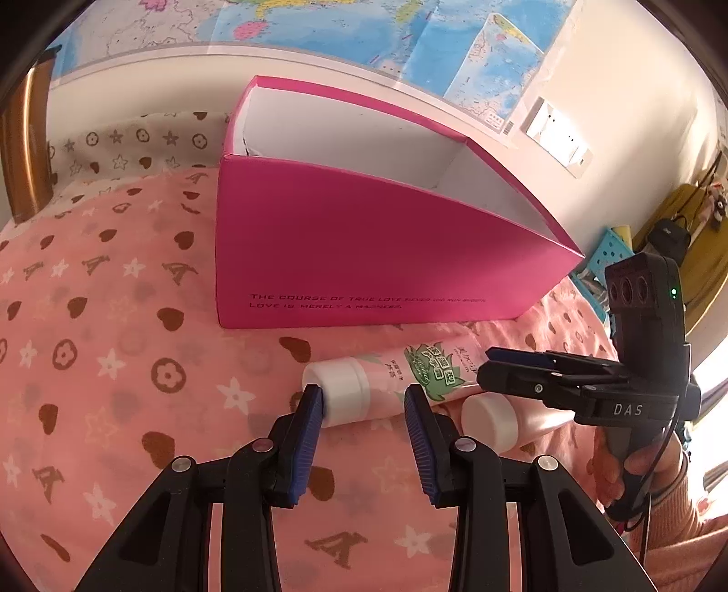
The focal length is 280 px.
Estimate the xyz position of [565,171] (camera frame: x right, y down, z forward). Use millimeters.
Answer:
(442, -329, 437)

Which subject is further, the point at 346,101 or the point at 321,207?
the point at 346,101

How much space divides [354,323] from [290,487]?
5.12 inches

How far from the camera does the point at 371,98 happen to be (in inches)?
9.69

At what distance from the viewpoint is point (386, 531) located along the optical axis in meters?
0.113

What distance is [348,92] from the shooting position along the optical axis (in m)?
0.234

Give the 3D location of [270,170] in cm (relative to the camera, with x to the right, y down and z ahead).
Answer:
(-3.2, -5.1, 8.2)

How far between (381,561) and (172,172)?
0.383 metres

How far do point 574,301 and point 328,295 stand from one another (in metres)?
0.447

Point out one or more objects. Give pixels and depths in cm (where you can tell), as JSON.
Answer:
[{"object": "pink box", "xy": [364, 251], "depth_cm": 13.0}, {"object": "printed tube", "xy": [410, 378]}]

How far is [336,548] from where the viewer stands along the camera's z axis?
3.95 inches

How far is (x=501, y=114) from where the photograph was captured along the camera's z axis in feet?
1.061

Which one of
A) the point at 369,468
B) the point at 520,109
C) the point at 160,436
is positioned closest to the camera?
the point at 160,436

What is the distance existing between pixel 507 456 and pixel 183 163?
1.415 ft

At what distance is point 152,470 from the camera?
88 millimetres

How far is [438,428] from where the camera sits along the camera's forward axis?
0.088 meters

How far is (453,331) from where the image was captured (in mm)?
225

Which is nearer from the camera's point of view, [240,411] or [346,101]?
[240,411]
